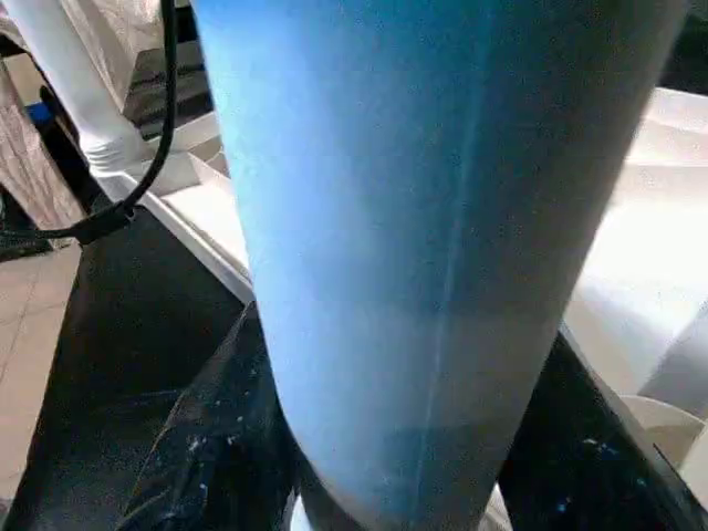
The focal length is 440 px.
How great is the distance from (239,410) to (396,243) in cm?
3.5

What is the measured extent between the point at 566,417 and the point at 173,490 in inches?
2.21

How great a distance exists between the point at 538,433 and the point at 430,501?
2.1 centimetres

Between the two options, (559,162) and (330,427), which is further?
(330,427)

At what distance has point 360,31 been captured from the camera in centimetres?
3.6

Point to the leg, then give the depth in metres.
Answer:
(443, 278), 0.047 metres

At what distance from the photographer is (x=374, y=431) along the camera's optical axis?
6.2 centimetres

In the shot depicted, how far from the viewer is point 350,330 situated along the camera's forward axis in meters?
0.053

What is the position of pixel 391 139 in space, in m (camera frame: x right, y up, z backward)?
(0.003, 0.012, -0.040)

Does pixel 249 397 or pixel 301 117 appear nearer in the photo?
pixel 301 117

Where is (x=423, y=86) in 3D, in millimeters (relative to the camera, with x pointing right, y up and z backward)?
(6, 16, -37)

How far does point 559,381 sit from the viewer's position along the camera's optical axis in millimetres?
70

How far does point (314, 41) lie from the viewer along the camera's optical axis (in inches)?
1.47

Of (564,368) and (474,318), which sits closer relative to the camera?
(474,318)

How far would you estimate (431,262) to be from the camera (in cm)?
4.6

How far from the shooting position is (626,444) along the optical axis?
61 millimetres

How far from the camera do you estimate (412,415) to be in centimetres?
5.9
